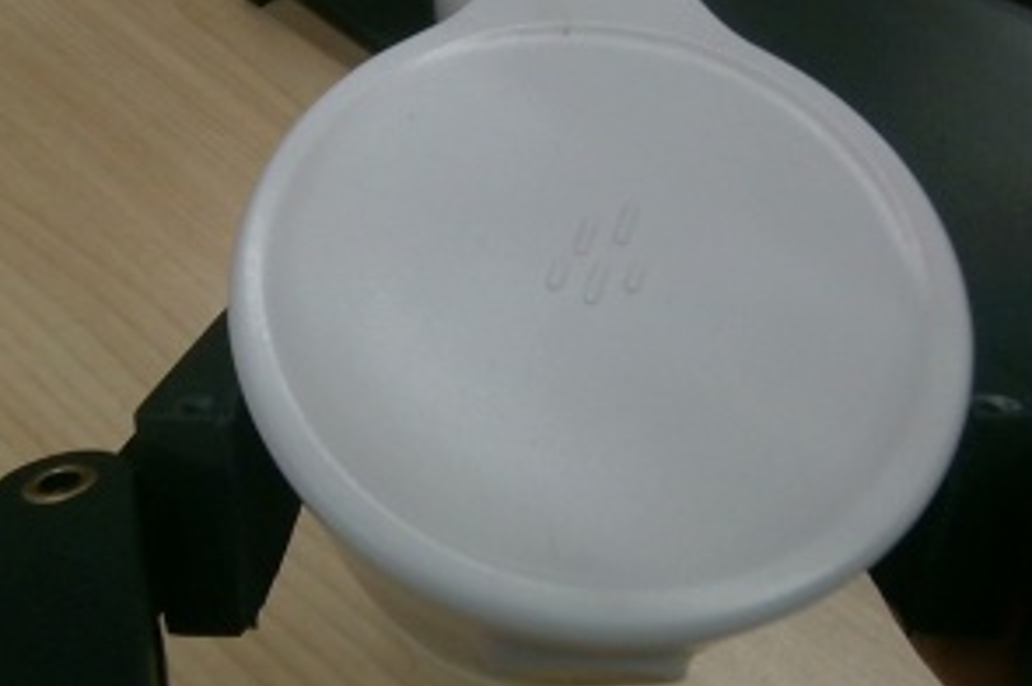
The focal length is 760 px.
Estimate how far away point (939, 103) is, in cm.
27.0
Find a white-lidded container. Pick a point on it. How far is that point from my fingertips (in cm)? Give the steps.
Where the fingertips would meet: at (548, 320), depth ≈ 11.2 cm
White-lidded container: at (599, 309), depth ≈ 7.1 cm
Ahead = object depth - fingertip depth = 7.1 - 11.2 = -4.1 cm
Right of the fingertips ≈ 0.2 cm
Down from the fingertips ≈ -0.3 cm
Total distance = √(ahead² + right² + down²) = √((-4.1)² + 0.2² + (-0.3)²) = 4.1 cm
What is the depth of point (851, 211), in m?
0.076
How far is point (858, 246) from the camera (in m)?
0.074
